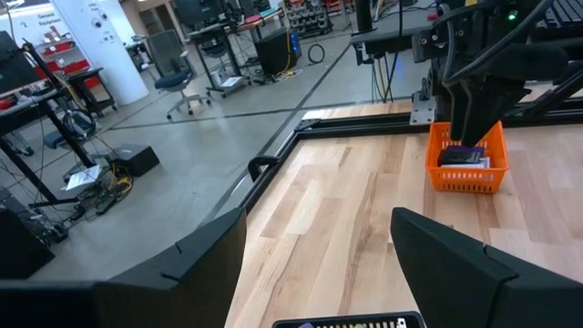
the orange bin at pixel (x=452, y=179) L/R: Right.
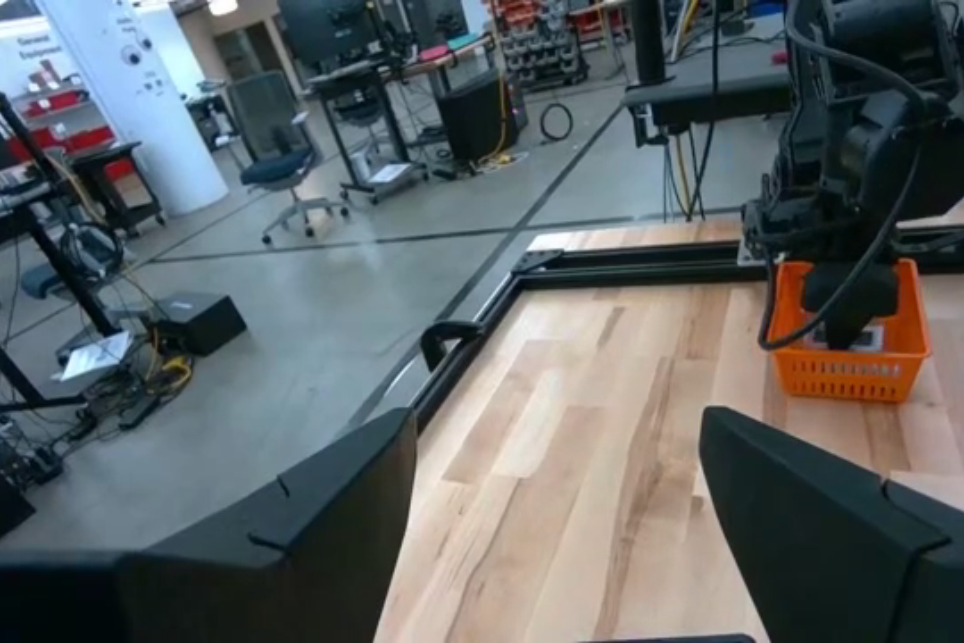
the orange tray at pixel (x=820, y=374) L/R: Right.
